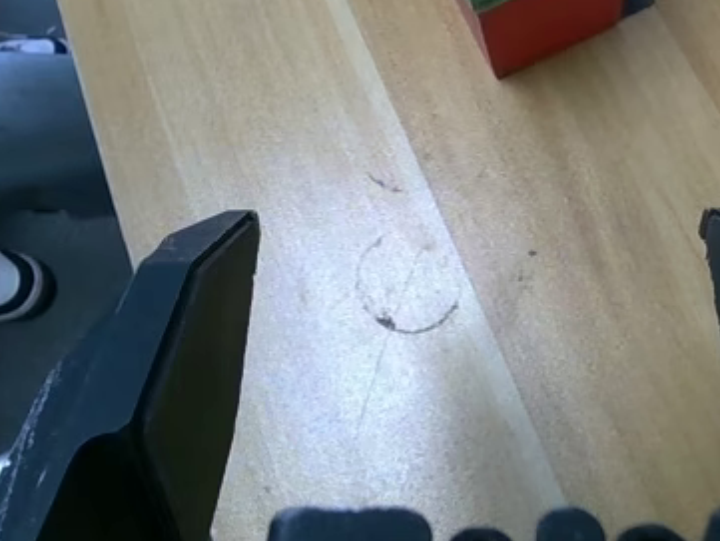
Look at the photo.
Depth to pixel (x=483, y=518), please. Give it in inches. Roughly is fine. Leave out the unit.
8
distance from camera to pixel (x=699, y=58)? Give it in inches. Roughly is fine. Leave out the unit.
8
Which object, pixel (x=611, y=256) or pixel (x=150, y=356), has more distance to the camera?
pixel (x=611, y=256)
